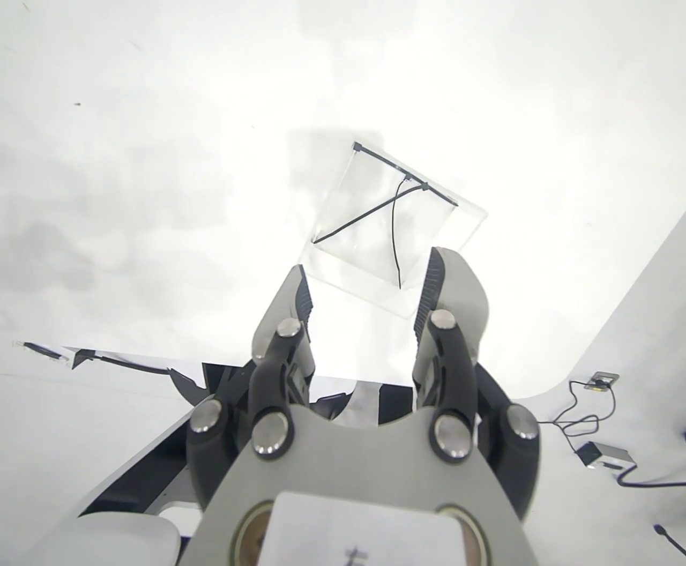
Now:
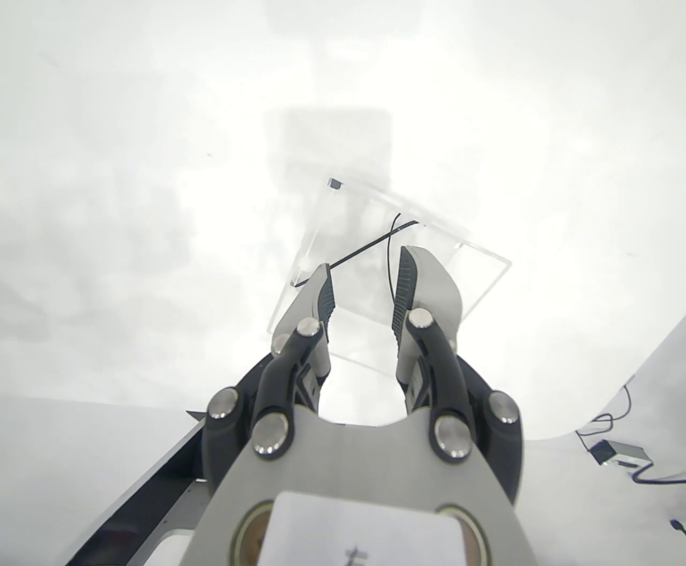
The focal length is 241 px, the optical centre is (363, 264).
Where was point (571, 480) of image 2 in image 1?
[558, 481]
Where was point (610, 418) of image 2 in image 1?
[596, 419]
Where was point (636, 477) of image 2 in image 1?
[621, 479]
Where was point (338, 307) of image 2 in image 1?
[348, 265]
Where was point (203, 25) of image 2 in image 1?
[258, 22]
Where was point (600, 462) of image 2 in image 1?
[586, 463]
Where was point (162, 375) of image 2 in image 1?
[187, 327]
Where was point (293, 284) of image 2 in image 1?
[313, 241]
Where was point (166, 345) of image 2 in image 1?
[195, 298]
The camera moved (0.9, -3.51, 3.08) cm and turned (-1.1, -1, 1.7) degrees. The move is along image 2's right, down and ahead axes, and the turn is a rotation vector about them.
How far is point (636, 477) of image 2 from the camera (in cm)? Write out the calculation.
Same point in image 1: (621, 479)
Lens distortion: too large to triangulate
Depth by eye: about 141.0 cm
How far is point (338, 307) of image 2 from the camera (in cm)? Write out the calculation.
Same point in image 1: (348, 265)
Lens distortion: small
Corrected for the turn = (348, 265) rotated by (1.1, 1, -1.7) degrees = (352, 261)
Parallax in y = 261 - 307 = -46 px
Pixels from centre = 261 - 264 = -3 px
Depth = (focal length * move down - pixels from centre * move ahead) / parallax = (241 * (-3.51) - (-3) * 3.08) / (-46) = (-845.91 - (-9.24)) / (-46) = -836.67 / (-46) = 18.2 cm
